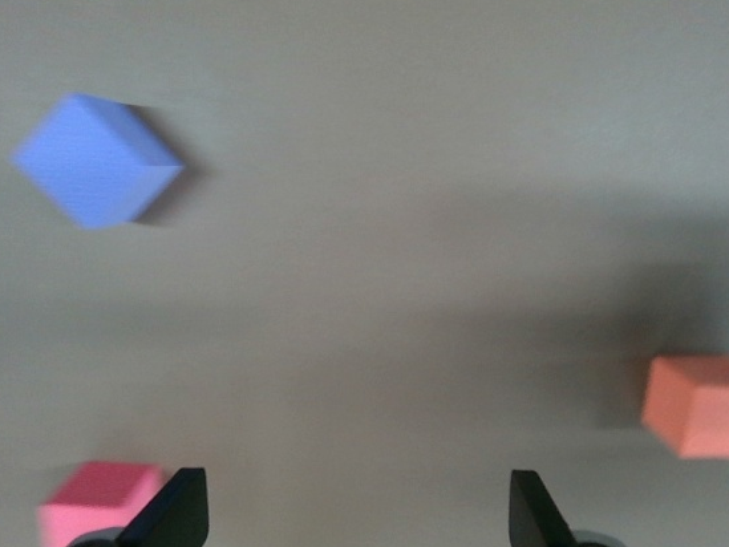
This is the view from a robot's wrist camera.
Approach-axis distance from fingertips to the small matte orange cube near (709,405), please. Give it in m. Approximately 0.210m.
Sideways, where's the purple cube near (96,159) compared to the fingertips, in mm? About 174mm left, I think.
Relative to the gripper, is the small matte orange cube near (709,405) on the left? No
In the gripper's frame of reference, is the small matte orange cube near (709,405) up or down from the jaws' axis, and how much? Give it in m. You'd move 0.031m down.
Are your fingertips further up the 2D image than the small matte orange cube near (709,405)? No.
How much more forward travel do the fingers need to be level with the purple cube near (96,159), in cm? About 16.8cm along the axis.
